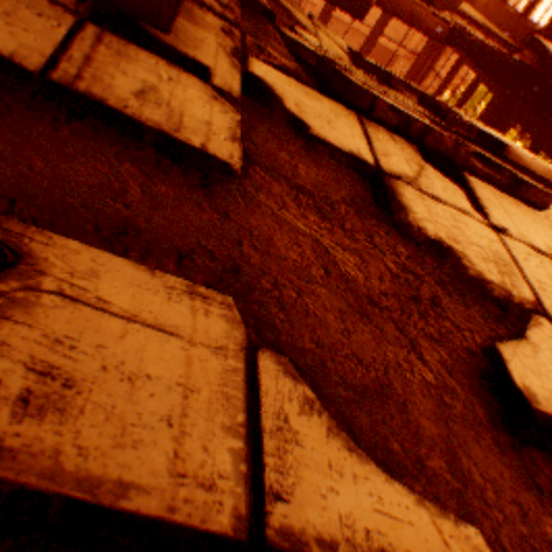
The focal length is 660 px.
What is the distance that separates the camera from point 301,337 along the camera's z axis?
57.0 inches

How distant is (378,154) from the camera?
8.45 feet

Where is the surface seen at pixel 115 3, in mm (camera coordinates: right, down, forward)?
(-544, -943, 2301)

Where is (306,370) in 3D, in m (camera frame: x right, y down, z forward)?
(0.07, 0.19, 1.36)

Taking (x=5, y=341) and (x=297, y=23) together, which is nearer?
(x=5, y=341)

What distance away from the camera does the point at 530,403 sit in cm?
163

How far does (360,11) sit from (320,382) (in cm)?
685

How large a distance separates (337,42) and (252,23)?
3828 mm

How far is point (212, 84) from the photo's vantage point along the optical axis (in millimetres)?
2255

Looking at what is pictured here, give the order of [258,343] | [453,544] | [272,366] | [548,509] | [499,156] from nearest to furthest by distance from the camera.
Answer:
[453,544] → [272,366] → [258,343] → [548,509] → [499,156]

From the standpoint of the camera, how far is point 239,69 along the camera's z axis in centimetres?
251

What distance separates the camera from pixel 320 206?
2079mm

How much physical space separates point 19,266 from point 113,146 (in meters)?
0.65

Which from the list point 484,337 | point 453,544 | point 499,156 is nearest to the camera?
point 453,544

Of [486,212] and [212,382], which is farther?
[486,212]

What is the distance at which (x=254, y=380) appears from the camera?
3.84 ft

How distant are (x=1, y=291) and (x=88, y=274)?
0.16 meters

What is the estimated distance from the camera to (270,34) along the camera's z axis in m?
3.67

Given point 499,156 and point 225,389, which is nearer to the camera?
point 225,389

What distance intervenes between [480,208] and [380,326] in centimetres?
131

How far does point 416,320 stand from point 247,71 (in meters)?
1.28

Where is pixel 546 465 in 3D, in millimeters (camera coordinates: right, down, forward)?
(688, 476, 1646)

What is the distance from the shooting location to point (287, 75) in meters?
2.91
